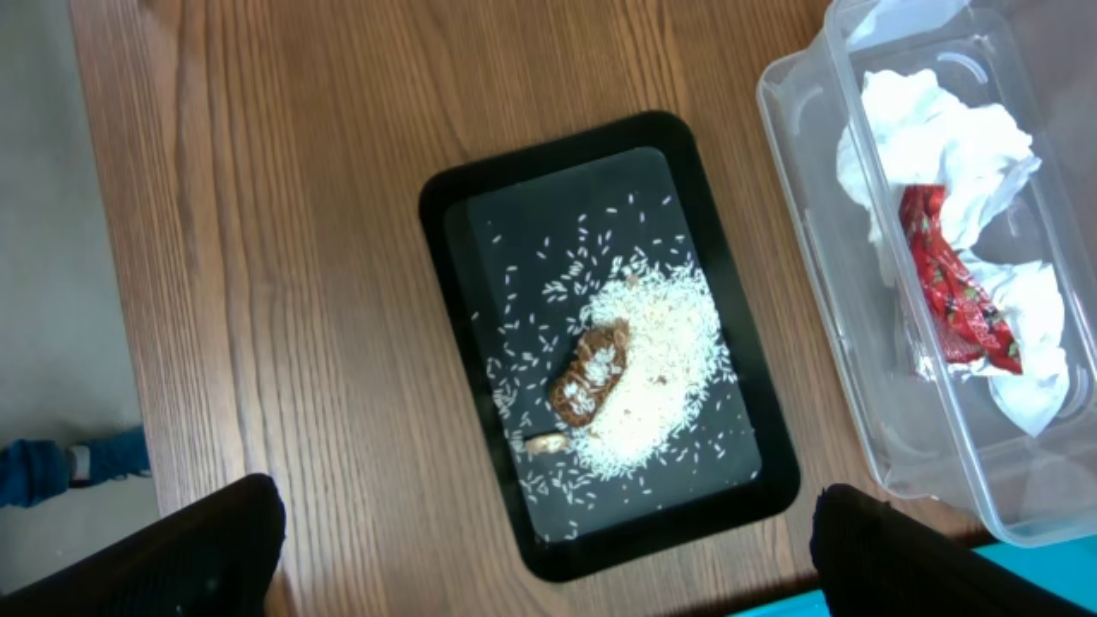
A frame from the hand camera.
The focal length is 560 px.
Please tell me the depth of the black tray as seen from the camera. (in centimetres) Digits only.
39.6
Is the breadth of the black tray smaller than 40 centimeters?
yes
Sanity check: how long is the black tray really, in centimetres? Digits only.
28.7
